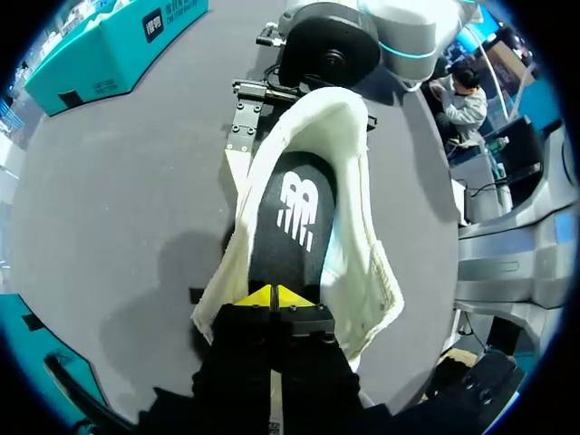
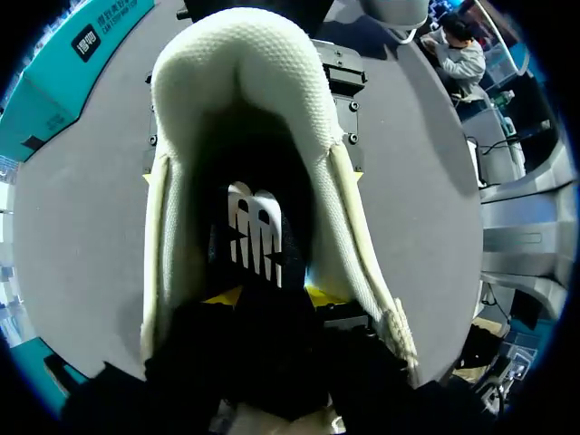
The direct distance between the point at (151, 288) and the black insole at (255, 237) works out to 0.064 m.
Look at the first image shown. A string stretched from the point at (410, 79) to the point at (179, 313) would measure 0.447 m.
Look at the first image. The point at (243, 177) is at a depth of 0.137 m.
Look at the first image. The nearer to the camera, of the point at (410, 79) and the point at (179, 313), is the point at (179, 313).
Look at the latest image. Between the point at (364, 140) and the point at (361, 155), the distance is 0.086 m.
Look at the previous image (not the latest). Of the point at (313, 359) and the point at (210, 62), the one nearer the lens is the point at (313, 359).
